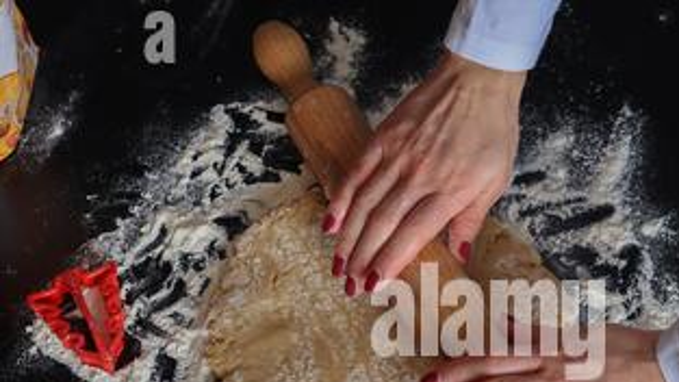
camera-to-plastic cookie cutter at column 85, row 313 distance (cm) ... 109.9
